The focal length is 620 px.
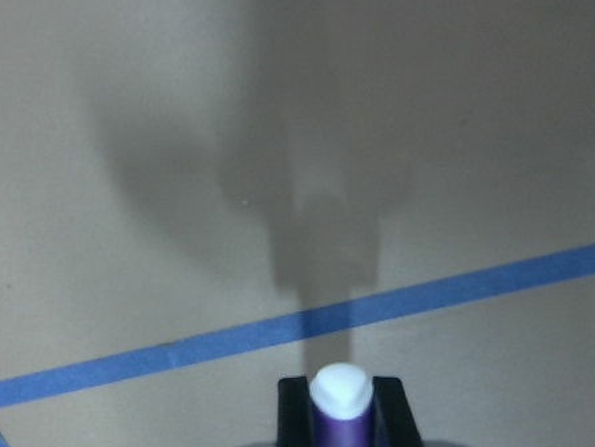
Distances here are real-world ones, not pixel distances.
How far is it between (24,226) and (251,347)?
0.076 meters

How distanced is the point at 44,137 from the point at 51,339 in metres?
0.066

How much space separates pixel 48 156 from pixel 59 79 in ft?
0.072

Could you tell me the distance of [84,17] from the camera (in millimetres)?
150

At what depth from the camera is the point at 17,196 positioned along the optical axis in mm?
171

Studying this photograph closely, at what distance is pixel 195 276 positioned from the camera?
18.2cm

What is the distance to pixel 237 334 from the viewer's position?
7.52 inches

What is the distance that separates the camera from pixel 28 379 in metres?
0.199

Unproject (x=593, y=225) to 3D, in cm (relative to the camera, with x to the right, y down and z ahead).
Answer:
(8.3, 0.1, 17.5)

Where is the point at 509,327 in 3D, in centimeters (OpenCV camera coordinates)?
(6.4, 3.2, 19.0)

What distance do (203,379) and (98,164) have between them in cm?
7.7

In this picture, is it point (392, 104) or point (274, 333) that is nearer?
point (392, 104)

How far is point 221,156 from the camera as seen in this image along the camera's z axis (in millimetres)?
166

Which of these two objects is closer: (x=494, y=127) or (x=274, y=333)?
(x=494, y=127)

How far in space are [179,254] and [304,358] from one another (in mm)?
52

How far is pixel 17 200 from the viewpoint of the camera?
6.77 inches

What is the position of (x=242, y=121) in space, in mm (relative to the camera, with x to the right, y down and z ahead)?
(-15, -27, 162)

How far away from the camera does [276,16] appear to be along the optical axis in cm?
15.0

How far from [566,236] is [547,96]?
0.042 meters

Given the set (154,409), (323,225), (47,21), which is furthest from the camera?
(154,409)

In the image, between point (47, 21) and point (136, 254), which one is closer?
point (47, 21)

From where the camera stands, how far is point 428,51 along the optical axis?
153 millimetres

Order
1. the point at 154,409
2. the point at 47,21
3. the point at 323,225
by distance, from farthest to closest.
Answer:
the point at 154,409 → the point at 323,225 → the point at 47,21
